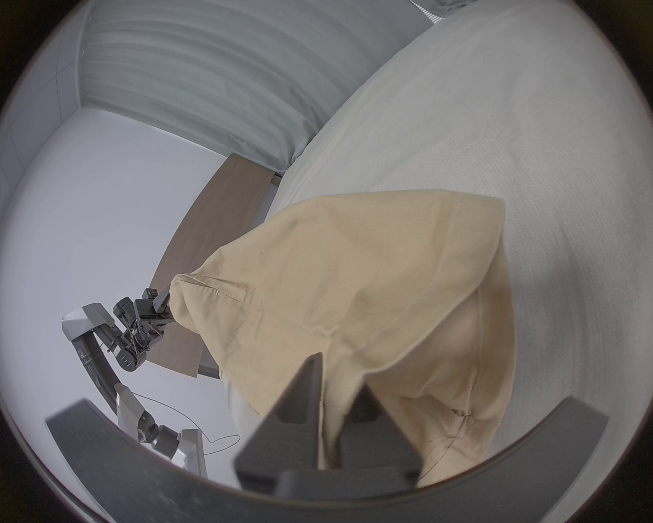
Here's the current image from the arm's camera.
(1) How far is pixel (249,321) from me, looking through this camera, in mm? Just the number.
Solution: 190
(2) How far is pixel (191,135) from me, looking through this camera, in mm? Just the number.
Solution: 970
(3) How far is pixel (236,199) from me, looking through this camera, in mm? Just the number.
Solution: 1083
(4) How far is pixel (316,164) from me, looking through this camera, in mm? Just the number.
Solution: 544
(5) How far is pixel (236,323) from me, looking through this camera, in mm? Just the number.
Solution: 192
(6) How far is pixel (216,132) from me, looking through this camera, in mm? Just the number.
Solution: 1002
